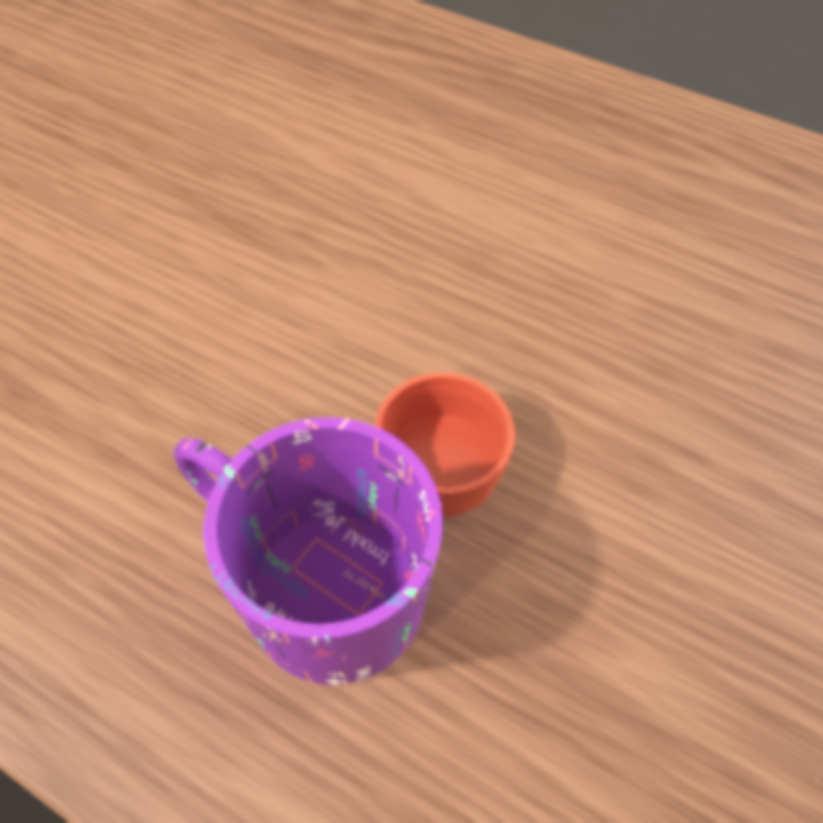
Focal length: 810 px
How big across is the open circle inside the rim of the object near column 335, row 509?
8 cm
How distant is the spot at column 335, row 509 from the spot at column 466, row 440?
8 cm
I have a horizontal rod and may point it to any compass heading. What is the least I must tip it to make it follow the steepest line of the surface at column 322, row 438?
86°
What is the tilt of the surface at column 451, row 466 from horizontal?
0°
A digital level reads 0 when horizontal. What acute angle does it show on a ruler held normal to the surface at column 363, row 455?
2°
